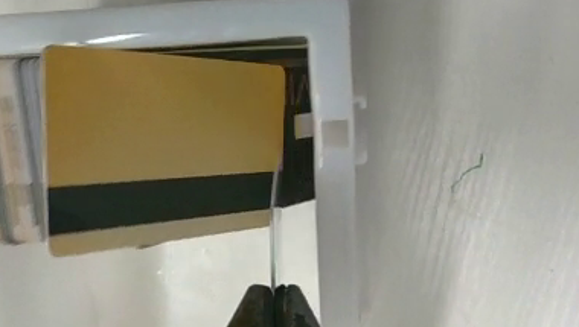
the spot at (563, 29) z distance from camera ... 0.234 m
Euclidean distance the spot at (563, 29) to the spot at (465, 190) ... 0.065 m
depth of the spot at (407, 192) ... 0.250 m
less depth (the spot at (265, 181) vs the spot at (78, 268)) ... the spot at (265, 181)
depth of the spot at (476, 303) ... 0.255 m
sensor-to-spot at (453, 69) distance ... 0.240 m
viewer distance to the spot at (465, 190) ... 0.248 m
